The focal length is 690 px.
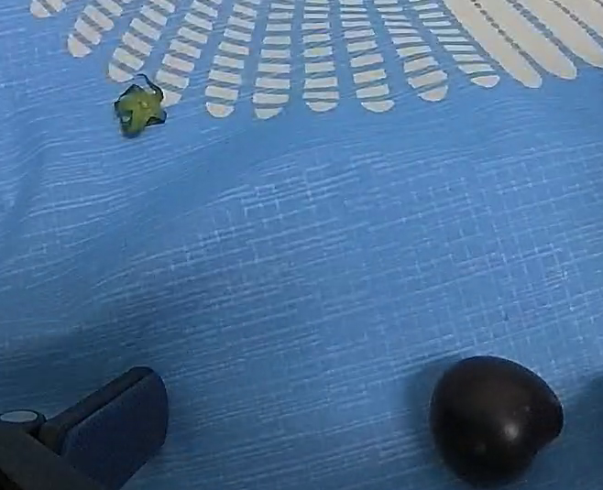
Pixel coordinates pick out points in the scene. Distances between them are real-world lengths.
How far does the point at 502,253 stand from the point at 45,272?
0.374 feet

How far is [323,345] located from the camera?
15.2 centimetres

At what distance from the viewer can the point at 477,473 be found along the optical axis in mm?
128

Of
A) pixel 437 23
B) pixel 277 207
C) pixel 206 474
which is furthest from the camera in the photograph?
pixel 437 23

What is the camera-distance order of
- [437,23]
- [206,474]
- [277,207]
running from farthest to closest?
[437,23] → [277,207] → [206,474]

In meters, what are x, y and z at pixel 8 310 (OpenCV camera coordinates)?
(-0.075, 0.017, 0.162)

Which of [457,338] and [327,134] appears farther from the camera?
[327,134]

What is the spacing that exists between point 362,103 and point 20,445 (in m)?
0.127

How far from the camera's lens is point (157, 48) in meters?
0.193

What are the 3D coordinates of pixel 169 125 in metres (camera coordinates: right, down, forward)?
(-0.037, -0.032, 0.183)

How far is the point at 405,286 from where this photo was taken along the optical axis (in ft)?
0.513

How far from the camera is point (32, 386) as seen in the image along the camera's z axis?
0.154 metres

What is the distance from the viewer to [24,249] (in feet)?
0.556

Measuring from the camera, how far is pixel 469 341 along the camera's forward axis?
14.9 centimetres

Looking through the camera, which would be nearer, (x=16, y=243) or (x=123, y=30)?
(x=16, y=243)

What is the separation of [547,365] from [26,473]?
0.365ft

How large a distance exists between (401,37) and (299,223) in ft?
0.216

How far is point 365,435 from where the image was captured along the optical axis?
5.61 inches

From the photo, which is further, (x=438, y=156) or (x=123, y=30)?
(x=123, y=30)

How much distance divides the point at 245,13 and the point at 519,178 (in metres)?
0.094

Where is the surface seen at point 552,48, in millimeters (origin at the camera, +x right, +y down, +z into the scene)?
(73, -58, 184)

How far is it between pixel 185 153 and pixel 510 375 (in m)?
0.101

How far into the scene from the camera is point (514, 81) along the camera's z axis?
180 millimetres
